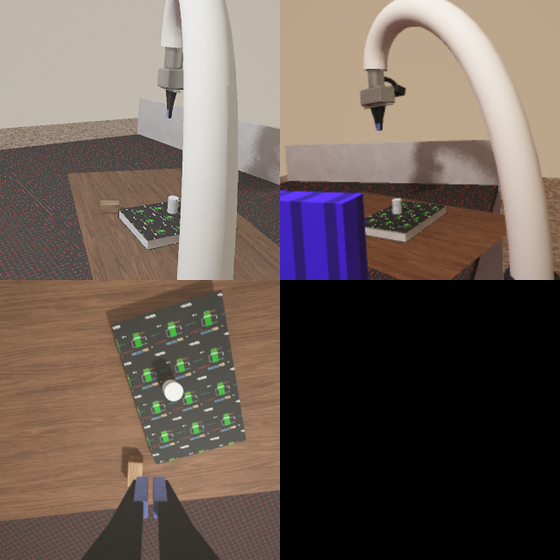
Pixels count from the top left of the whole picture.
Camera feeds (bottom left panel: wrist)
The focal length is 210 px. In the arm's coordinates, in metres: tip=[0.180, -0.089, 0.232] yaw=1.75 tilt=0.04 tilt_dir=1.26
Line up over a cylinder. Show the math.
Cylinder: at (172, 390)
Spot straight below the gripper: (145, 398)
Gap right in the image ≈ 0.037 m
Gap up in the image ≈ 0.020 m
Image right, in the arm's axes = (cos(yaw), sin(yaw)) = (cos(1.75), sin(1.75)) = (-0.178, 0.984)
Image up, in the arm's axes = (-sin(yaw), cos(yaw)) = (-0.984, -0.178)
Move = gap right × image right + gap up × image up = 0.037 × (-0.178, 0.984) + 0.020 × (-0.984, -0.178) = (-0.026, 0.033) m
Goal = tip + move = (0.180, -0.089) + (-0.026, 0.033) = (0.154, -0.056) m
Distance to move = √((-0.026)² + 0.033²) = 0.042 m
Already lined up (within 0.02 m)? 0.042 ≥ 0.02, so no
